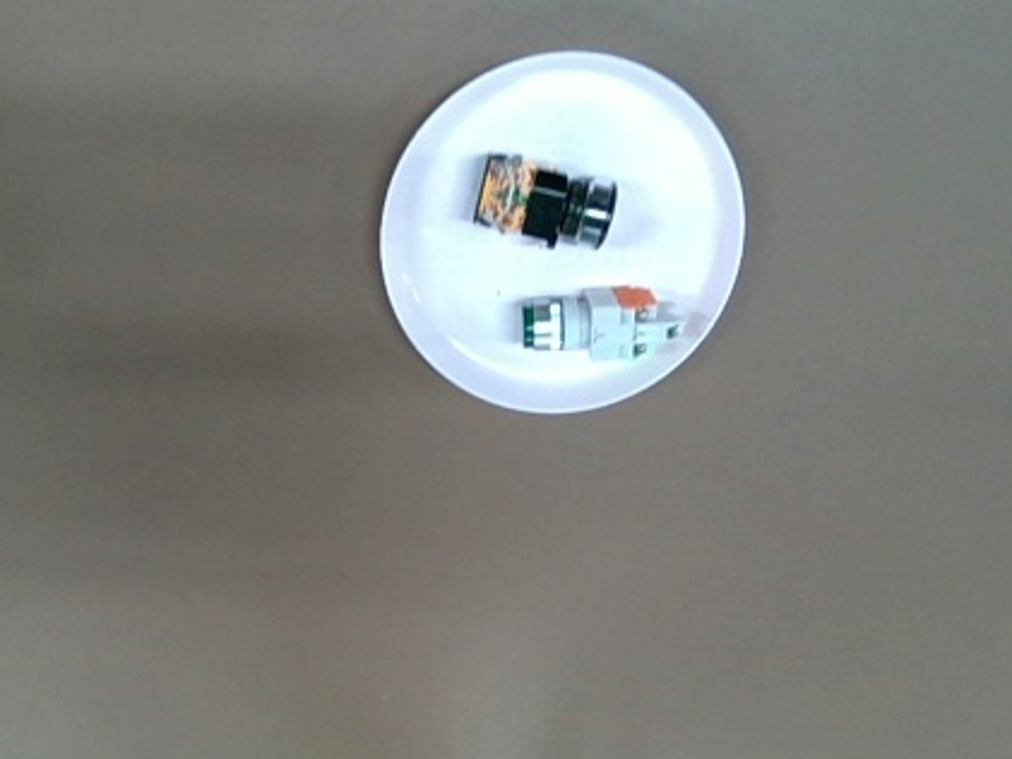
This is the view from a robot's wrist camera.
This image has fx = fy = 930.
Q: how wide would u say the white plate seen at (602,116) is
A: Approximately 18.4 cm.
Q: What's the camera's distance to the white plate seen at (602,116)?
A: Roughly 45.4 cm from the viewpoint.
